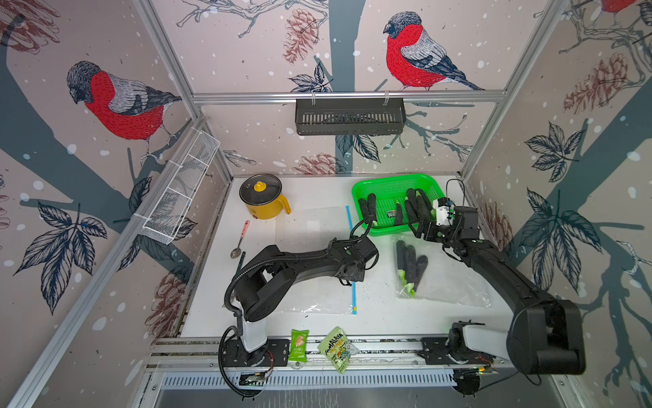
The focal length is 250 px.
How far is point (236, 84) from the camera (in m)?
0.93
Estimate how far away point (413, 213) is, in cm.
104.2
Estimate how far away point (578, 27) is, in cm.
66.4
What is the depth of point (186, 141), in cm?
86.6
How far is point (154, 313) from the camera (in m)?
0.77
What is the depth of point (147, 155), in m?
0.77
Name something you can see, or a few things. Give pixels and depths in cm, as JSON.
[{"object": "green printed snack bag", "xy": [335, 344], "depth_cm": 75.1}, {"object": "small green snack packet", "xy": [298, 352], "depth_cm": 73.5}, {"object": "white wire mesh basket", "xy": [169, 209], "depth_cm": 82.8}, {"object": "black hanging wire shelf", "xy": [332, 117], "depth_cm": 108.3}]
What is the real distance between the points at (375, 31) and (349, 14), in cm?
10.1
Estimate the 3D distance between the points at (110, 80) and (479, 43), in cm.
110.6
